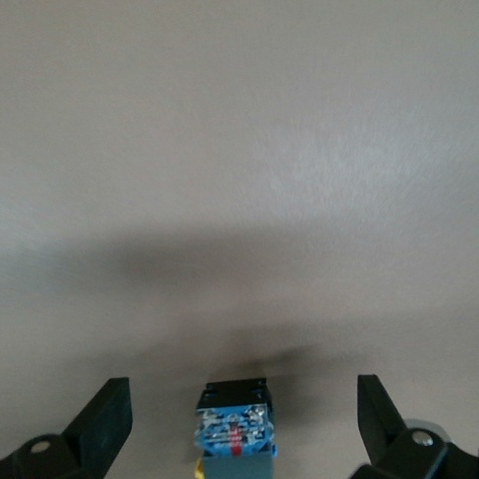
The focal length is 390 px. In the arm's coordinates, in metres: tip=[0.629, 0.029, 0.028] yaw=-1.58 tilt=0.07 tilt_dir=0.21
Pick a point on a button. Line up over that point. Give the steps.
Button: pixel (235, 423)
Spot straight below the gripper: (249, 353)
Gap right in the picture ≈ -0.005 m
Gap up in the picture ≈ -0.024 m
Picture right, in the arm's axes = (cos(yaw), sin(yaw)) = (cos(-1.58), sin(-1.58)) = (-0.009, -1.000)
Picture up, in the arm's axes = (-sin(yaw), cos(yaw)) = (1.000, -0.009)
Move = gap right * picture right + gap up * picture up = -0.005 * (-0.009, -1.000) + (-0.024) * (1.000, -0.009) = (-0.024, 0.005) m
New position = tip + move = (0.629, 0.029) + (-0.024, 0.005) = (0.605, 0.034) m
Length of the move = sqrt((-0.024)^2 + 0.005^2) = 0.025 m
Lined up before moving (within 0.02 m)? 0.025 >= 0.02, so no
